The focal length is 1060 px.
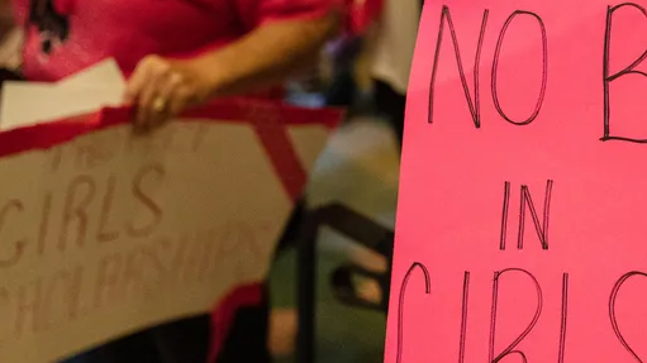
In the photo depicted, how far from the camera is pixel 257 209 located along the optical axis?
1.47 m

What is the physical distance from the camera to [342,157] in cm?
339

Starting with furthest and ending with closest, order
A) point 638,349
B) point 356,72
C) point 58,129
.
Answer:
point 356,72, point 58,129, point 638,349

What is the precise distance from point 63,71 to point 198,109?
0.69 ft

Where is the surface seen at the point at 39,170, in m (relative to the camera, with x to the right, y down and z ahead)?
(-0.31, -0.01, 1.25)

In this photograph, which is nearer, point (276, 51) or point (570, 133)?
point (570, 133)

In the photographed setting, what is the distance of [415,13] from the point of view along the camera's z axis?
218 cm

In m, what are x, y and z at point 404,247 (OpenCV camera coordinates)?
(0.06, 0.05, 0.78)

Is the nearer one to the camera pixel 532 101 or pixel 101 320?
pixel 532 101

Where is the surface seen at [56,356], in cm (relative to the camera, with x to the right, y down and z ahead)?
(-33, 22, 140)

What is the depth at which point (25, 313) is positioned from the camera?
134 cm

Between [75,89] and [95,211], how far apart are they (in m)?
0.15

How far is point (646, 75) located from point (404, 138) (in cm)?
18

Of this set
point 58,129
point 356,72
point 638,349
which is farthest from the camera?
point 356,72

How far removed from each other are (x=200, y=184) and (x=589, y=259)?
0.76 m

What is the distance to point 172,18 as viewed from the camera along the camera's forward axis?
53.7 inches

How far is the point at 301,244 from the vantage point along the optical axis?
1633mm

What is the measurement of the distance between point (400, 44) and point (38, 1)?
0.93 meters

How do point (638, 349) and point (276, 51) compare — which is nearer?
point (638, 349)

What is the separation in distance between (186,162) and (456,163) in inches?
25.7

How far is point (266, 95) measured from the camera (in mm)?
1504

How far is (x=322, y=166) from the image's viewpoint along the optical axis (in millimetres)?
3346

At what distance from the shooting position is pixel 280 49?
137 centimetres
